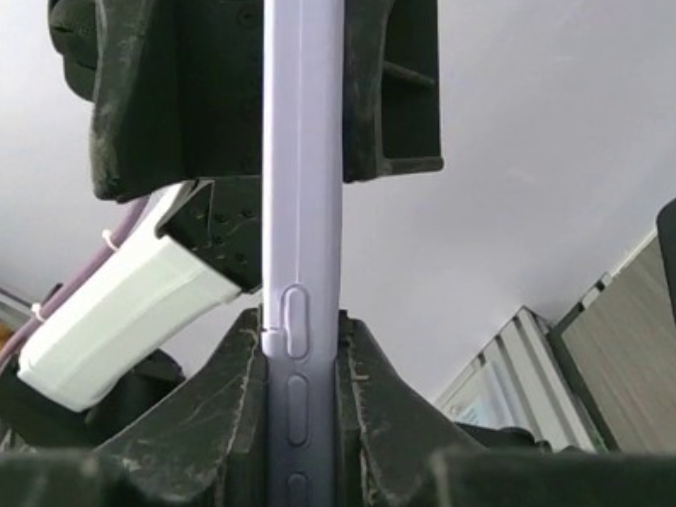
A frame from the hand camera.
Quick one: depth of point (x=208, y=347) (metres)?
0.829 metres
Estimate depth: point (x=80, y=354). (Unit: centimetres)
42.7 centimetres
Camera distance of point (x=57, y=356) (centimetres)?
43.2 centimetres
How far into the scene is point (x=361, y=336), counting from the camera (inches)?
4.9 inches
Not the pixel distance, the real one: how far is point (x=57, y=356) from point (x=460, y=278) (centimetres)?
47.4 centimetres
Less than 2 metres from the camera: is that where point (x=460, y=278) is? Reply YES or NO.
YES
